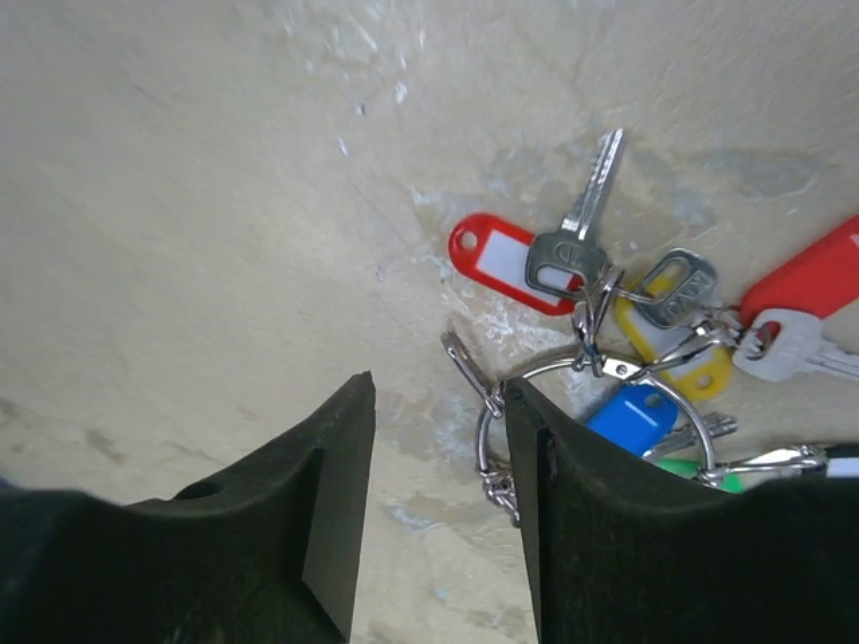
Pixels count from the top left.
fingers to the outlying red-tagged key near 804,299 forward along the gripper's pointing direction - 2.3 centimetres
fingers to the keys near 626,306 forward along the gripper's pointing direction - 3.2 centimetres
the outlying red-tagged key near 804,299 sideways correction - 11.1 centimetres to the right
